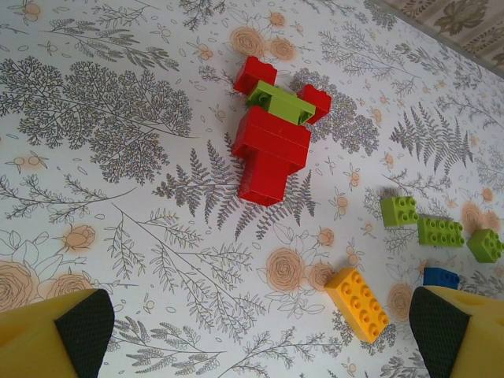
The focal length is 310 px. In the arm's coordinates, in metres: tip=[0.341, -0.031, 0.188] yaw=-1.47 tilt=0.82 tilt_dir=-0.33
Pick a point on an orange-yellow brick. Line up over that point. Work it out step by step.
Orange-yellow brick: pixel (347, 289)
Where the gripper would land: (173, 286)
Gap right in the image ≈ 0.157 m
Gap up in the image ≈ -0.007 m
Image right, in the arm's axes = (cos(yaw), sin(yaw)) = (cos(-1.47), sin(-1.47)) = (0.101, -0.995)
Image up, in the arm's axes = (-sin(yaw), cos(yaw)) = (0.995, 0.101)
Move = gap right × image right + gap up × image up = 0.157 × (0.101, -0.995) + (-0.007) × (0.995, 0.101) = (0.009, -0.157) m
New position = tip + move = (0.341, -0.031) + (0.009, -0.157) = (0.350, -0.188) m
Length of the move = √(0.009² + (-0.157)²) = 0.157 m
Lined up before the move (within 0.02 m)? 0.157 ≥ 0.02, so no
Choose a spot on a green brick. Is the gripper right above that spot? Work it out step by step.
Green brick: pixel (398, 209)
Where the gripper would land: (173, 286)
Gap right in the image ≈ 0.234 m
Gap up in the image ≈ 0.075 m
Image right, in the arm's axes = (cos(yaw), sin(yaw)) = (cos(-1.47), sin(-1.47)) = (0.101, -0.995)
Image up, in the arm's axes = (-sin(yaw), cos(yaw)) = (0.995, 0.101)
Move = gap right × image right + gap up × image up = 0.234 × (0.101, -0.995) + 0.075 × (0.995, 0.101) = (0.098, -0.225) m
New position = tip + move = (0.341, -0.031) + (0.098, -0.225) = (0.439, -0.256) m
Length of the move = √(0.098² + (-0.225)²) = 0.245 m
Lined up (within 0.02 m)? 0.245 ≥ 0.02, so no
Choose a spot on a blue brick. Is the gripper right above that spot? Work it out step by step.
Blue brick: pixel (435, 276)
Where the gripper would land: (173, 286)
Gap right in the image ≈ 0.282 m
Gap up in the image ≈ 0.003 m
Image right, in the arm's axes = (cos(yaw), sin(yaw)) = (cos(-1.47), sin(-1.47)) = (0.101, -0.995)
Image up, in the arm's axes = (-sin(yaw), cos(yaw)) = (0.995, 0.101)
Move = gap right × image right + gap up × image up = 0.282 × (0.101, -0.995) + 0.003 × (0.995, 0.101) = (0.031, -0.280) m
New position = tip + move = (0.341, -0.031) + (0.031, -0.280) = (0.372, -0.311) m
Length of the move = √(0.031² + (-0.280)²) = 0.282 m
Lined up (within 0.02 m)? 0.282 ≥ 0.02, so no
